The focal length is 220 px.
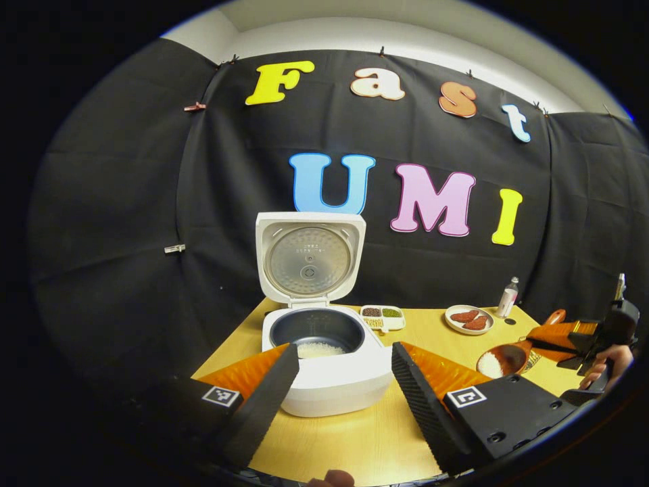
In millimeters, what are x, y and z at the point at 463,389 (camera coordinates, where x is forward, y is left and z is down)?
(60, -61, 75)

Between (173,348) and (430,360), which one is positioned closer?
(430,360)

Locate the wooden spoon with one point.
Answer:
[502,362]

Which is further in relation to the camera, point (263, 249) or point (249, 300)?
point (249, 300)

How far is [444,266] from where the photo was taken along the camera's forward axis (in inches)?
31.45

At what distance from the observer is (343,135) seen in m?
0.744

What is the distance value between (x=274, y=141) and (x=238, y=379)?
0.895 meters

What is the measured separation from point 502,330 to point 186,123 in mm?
1599

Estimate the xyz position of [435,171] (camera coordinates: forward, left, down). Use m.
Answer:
(0.728, -0.432, -0.327)

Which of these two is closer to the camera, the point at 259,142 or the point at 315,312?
the point at 315,312

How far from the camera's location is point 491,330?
543 mm

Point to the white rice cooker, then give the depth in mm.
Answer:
[328,379], 250 mm

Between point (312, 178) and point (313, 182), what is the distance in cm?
1.8

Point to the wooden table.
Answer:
(348, 439)

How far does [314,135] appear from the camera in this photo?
754 millimetres

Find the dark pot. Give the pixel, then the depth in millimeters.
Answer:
[318,333], 513 millimeters

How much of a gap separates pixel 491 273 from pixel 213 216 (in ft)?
4.187

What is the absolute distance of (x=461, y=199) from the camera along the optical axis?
0.735 meters

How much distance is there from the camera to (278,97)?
0.713 m

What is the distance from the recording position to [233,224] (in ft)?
2.762

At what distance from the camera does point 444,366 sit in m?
0.091
